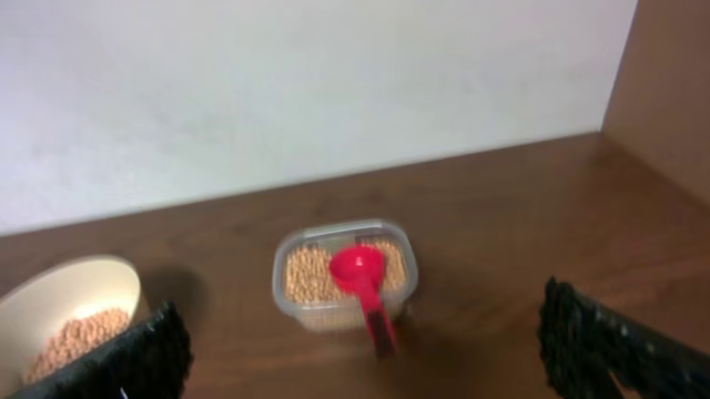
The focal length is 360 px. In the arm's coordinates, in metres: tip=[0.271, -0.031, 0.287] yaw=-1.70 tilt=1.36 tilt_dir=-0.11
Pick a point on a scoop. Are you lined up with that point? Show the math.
Scoop: pixel (356, 267)
Where the gripper would land, going straight down: below the picture
Offset right in the picture ≈ -0.019 m
Offset up in the picture ≈ 0.234 m
Picture right, in the arm's axes = (cos(yaw), sin(yaw)) = (cos(-1.70), sin(-1.70)) = (-0.129, -0.992)
Picture up, in the arm's axes = (-sin(yaw), cos(yaw)) = (0.992, -0.129)
Move = offset right · picture right + offset up · picture up = -0.019 · (-0.129, -0.992) + 0.234 · (0.992, -0.129) = (0.235, -0.011) m
Goal = tip + move = (0.271, -0.031) + (0.235, -0.011) = (0.506, -0.042) m
Length of the move = √(0.235² + (-0.011)²) = 0.235 m
Lined up (within 0.02 m)? 0.235 ≥ 0.02, so no
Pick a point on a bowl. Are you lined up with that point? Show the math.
Bowl: pixel (87, 286)
Where the gripper would land, going straight down: below the picture
Offset right in the picture ≈ -0.331 m
Offset up in the picture ≈ 0.213 m
Picture right, in the arm's axes = (cos(yaw), sin(yaw)) = (cos(-1.70), sin(-1.70)) = (-0.129, -0.992)
Picture up, in the arm's axes = (-sin(yaw), cos(yaw)) = (0.992, -0.129)
Move = offset right · picture right + offset up · picture up = -0.331 · (-0.129, -0.992) + 0.213 · (0.992, -0.129) = (0.254, 0.301) m
Goal = tip + move = (0.271, -0.031) + (0.254, 0.301) = (0.525, 0.270) m
Length of the move = √(0.254² + 0.301²) = 0.394 m
Lined up (within 0.02 m)? 0.394 ≥ 0.02, so no
